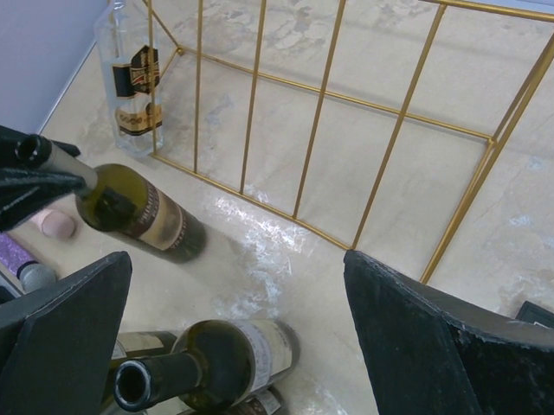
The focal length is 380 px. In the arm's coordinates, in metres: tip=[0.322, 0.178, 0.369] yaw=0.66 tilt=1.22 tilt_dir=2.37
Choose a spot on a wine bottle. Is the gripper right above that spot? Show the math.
Wine bottle: at (125, 207)
Spot straight below the gripper: (342, 335)
Error right in the picture ≈ -0.179 m
Error up in the picture ≈ 0.116 m
Picture right, in the arm's axes = (cos(yaw), sin(yaw)) = (cos(0.66), sin(0.66)) = (0.790, 0.613)
Picture up, in the arm's axes = (-sin(yaw), cos(yaw)) = (-0.613, 0.790)
Move = error right × picture right + error up × picture up = -0.179 × (0.790, 0.613) + 0.116 × (-0.613, 0.790) = (-0.213, -0.018) m
Target = tip + move = (0.322, 0.178) + (-0.213, -0.018) = (0.109, 0.160) m
Length of the move = √((-0.213)² + (-0.018)²) = 0.214 m
Lined up (within 0.02 m)? 0.214 ≥ 0.02, so no
